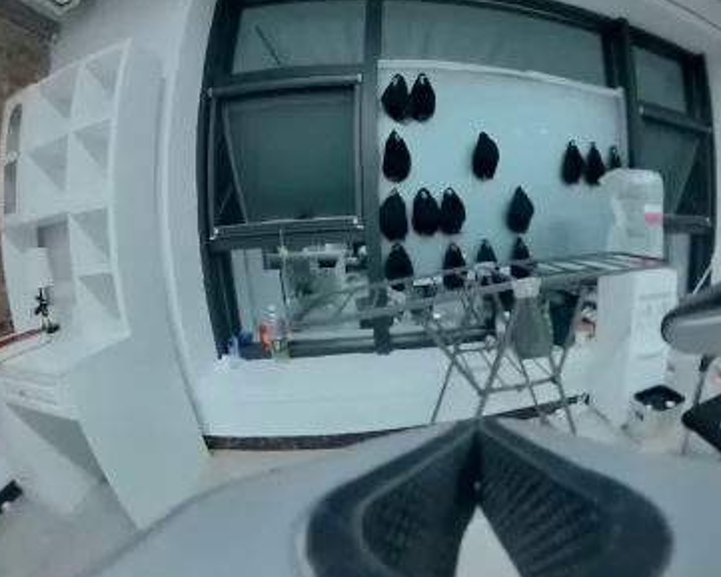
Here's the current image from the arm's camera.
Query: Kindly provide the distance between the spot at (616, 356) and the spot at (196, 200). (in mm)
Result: Close to 2285 mm.
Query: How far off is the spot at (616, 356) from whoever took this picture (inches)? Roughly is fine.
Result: Estimated at 43 in.
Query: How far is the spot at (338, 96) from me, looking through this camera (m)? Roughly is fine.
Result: Depth: 1.56 m.
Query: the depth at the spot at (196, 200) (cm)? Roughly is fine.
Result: 159 cm or so.
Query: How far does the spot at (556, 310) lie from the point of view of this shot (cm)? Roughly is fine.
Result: Its depth is about 161 cm.
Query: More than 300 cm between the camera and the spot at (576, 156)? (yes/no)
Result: No.
